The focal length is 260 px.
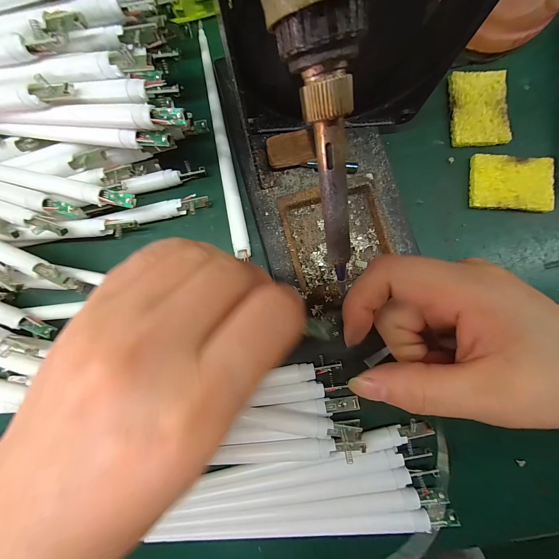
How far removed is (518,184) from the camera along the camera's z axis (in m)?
0.185

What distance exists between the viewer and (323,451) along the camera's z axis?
0.157m

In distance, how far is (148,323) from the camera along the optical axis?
3.17 inches

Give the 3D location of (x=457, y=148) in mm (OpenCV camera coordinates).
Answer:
(133, -98, 195)

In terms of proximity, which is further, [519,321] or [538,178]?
[538,178]

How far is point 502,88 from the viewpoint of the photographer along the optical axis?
0.192m

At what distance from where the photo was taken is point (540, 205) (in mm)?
183

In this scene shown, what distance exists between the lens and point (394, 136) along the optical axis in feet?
0.642

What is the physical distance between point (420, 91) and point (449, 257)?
10.9cm

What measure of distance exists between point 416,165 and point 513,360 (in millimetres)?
150

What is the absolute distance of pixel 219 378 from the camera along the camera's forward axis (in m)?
0.073

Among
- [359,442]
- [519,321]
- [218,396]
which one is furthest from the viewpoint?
[359,442]

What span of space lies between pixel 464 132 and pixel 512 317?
0.157 metres

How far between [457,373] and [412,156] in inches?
6.33

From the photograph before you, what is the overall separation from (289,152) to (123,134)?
0.100m

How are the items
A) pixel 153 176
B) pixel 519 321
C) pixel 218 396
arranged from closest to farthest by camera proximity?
pixel 218 396
pixel 519 321
pixel 153 176

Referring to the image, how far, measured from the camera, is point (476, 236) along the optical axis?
18.8 centimetres

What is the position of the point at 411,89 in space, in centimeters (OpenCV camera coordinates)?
(8.1, -11.7, 15.9)

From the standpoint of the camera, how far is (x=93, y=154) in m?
0.168

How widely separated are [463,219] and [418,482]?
180 mm

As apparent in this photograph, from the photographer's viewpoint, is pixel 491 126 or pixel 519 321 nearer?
pixel 519 321

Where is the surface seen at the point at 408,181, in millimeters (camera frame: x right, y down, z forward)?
(95, -73, 193)

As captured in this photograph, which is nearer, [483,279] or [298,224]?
[483,279]
